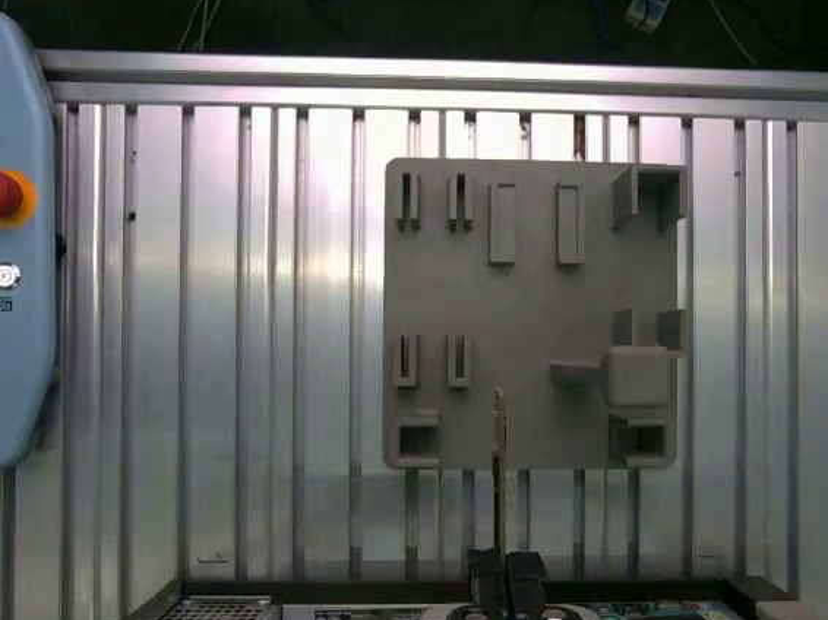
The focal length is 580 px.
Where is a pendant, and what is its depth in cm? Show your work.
Location: (22, 259)
Edge pixels: (28, 41), (28, 449)
Apparent span = 449 − 41 = 408 px
Actual span ≈ 26.7 cm
Distance = focal length × actual span ÷ apparent span = 580 × 26.7 ÷ 408 = 38.0 cm
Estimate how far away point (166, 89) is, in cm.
40.5
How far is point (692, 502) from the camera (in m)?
0.42
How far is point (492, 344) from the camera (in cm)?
40.6
